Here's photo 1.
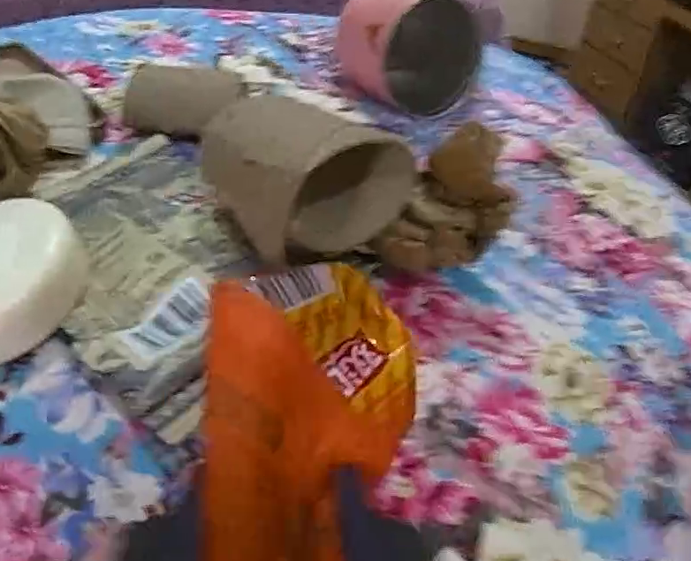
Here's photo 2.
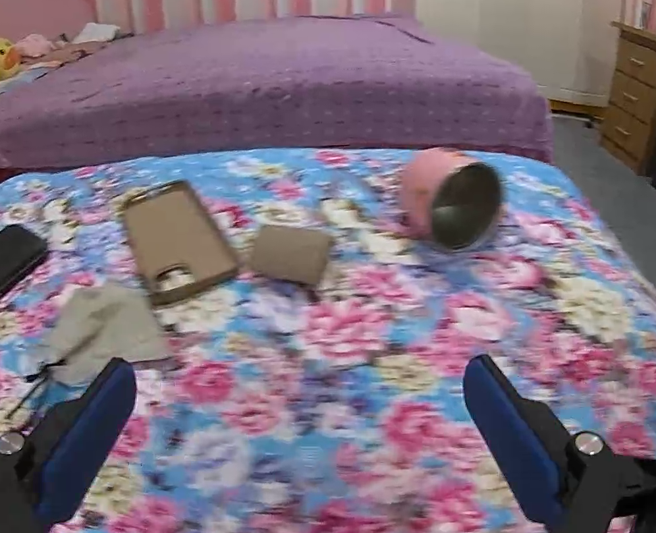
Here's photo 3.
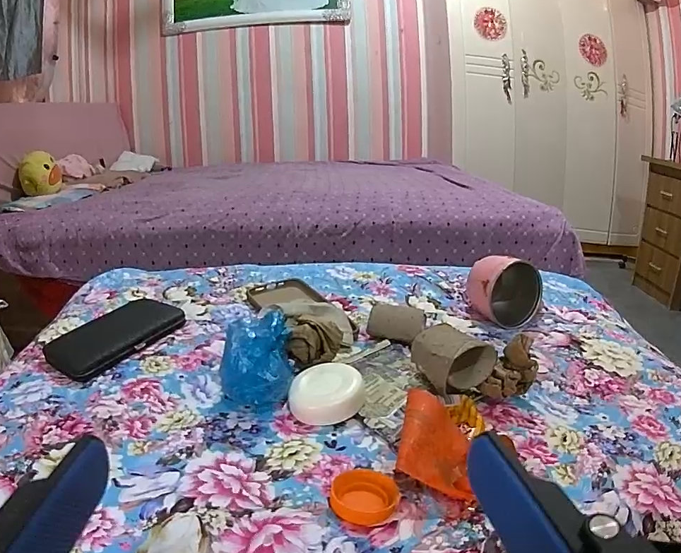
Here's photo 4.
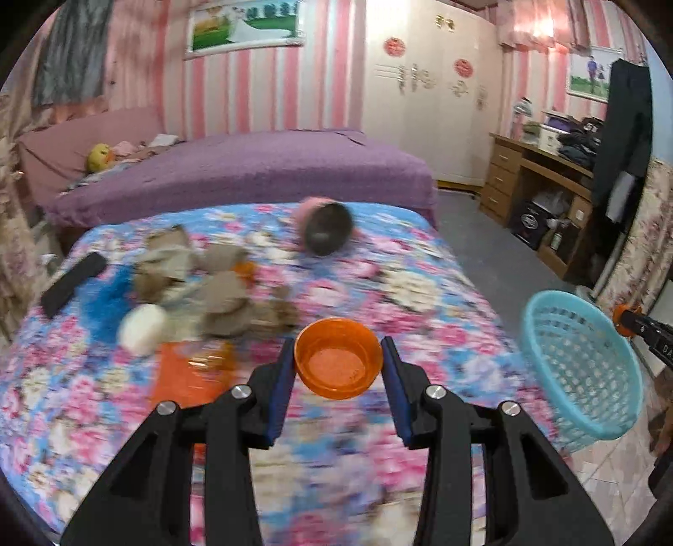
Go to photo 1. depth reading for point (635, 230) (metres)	0.260
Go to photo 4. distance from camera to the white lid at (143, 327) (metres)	0.200
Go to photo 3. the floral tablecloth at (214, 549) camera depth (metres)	0.197
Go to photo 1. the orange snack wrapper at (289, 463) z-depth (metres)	0.104
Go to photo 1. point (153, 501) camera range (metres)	0.115
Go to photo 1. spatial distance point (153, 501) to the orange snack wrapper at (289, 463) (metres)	0.039
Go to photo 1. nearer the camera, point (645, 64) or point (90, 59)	point (90, 59)
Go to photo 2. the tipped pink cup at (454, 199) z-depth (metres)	0.342
